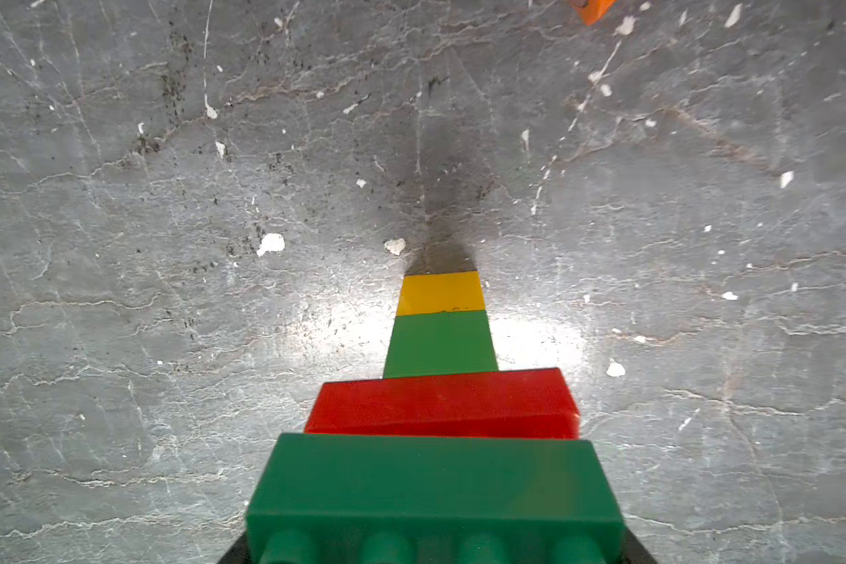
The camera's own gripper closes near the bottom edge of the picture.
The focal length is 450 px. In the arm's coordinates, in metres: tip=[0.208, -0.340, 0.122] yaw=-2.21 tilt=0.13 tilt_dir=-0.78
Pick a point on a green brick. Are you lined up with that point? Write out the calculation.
Green brick: at (416, 541)
Going straight down, the gripper lands at: (436, 554)
Gap right in the image ≈ -0.004 m
Gap up in the image ≈ 0.020 m
Image right, in the arm's axes = (cos(yaw), sin(yaw)) = (cos(-2.21), sin(-2.21)) = (-0.597, -0.803)
Image up, in the arm's axes = (-sin(yaw), cos(yaw)) = (0.803, -0.597)
Move = gap right × image right + gap up × image up = -0.004 × (-0.597, -0.803) + 0.020 × (0.803, -0.597) = (0.018, -0.009) m
New position = tip + move = (0.208, -0.340) + (0.018, -0.009) = (0.226, -0.349) m
Distance to move = √(0.018² + (-0.009)²) = 0.02012 m
Lined up (within 0.02 m)? 0.02012 ≥ 0.02, so no
